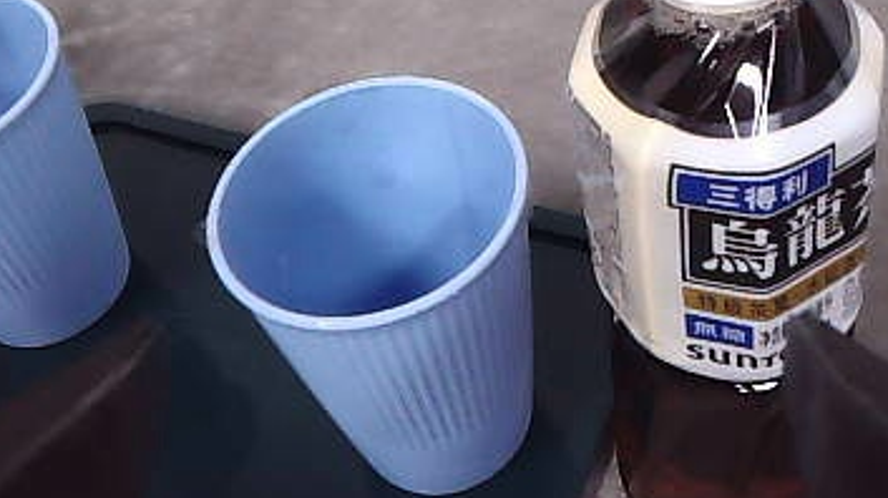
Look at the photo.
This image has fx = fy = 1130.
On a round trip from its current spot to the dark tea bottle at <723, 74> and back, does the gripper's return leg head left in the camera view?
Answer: yes
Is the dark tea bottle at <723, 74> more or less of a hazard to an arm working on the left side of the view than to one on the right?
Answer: less
